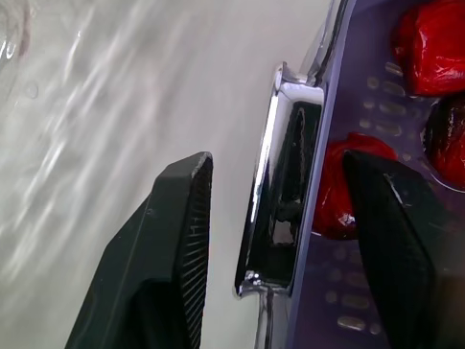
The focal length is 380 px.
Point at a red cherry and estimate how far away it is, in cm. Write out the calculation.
Position in the image: (448, 46)
Edge pixels: (432, 2), (462, 89)
Apparent span = √((462 − 432)² + (89 − 2)²) = 92 px
True span ≈ 2.6 cm
Depth = focal length × true span ÷ apparent span = 380 × 2.6 ÷ 92 = 10.7 cm
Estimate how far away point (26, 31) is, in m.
0.146
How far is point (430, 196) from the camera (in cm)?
7.0
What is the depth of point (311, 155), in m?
0.075
